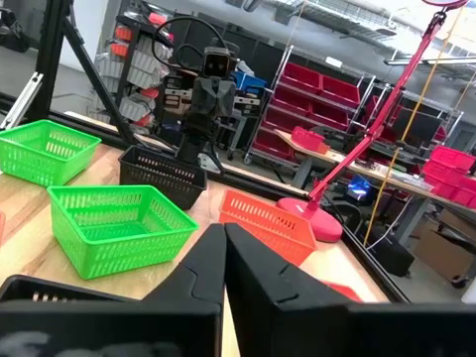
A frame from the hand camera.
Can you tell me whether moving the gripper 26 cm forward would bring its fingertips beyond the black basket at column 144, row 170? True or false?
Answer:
False
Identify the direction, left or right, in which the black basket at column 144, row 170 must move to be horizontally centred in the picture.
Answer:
Right
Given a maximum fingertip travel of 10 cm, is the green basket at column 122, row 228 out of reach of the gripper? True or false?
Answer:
True
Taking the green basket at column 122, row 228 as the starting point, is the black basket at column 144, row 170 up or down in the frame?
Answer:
Up
